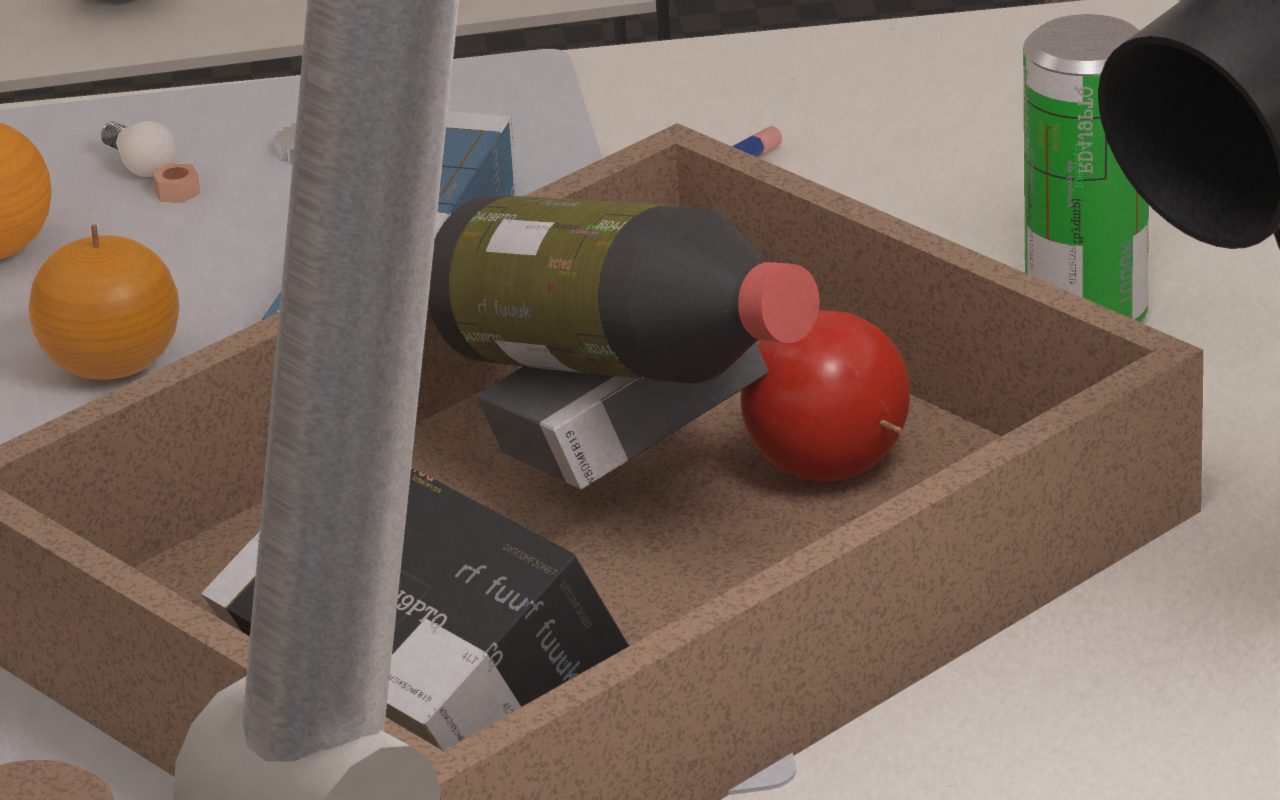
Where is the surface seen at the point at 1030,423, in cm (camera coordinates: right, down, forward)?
(15.0, 0.9, 171.4)

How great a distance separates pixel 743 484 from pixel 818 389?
0.216ft

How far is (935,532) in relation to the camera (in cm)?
167.5

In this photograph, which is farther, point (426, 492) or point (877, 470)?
point (877, 470)

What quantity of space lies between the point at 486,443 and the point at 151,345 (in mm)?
157

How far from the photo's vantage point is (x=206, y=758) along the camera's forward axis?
1.303 m

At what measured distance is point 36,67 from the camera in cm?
308.3

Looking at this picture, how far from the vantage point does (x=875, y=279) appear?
1.868 metres

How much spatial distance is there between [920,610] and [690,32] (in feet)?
6.921

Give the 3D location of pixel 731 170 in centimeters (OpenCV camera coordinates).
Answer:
(3.9, -9.8, 191.2)

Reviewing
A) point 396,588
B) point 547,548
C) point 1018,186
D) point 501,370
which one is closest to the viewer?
point 396,588

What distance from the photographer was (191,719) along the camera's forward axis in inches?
64.54

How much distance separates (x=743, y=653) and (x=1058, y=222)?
345 mm

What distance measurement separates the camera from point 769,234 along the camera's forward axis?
1909 millimetres

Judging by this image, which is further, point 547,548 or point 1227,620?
point 1227,620

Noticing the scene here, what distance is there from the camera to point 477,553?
5.334 ft

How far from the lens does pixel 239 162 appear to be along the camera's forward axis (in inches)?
82.65
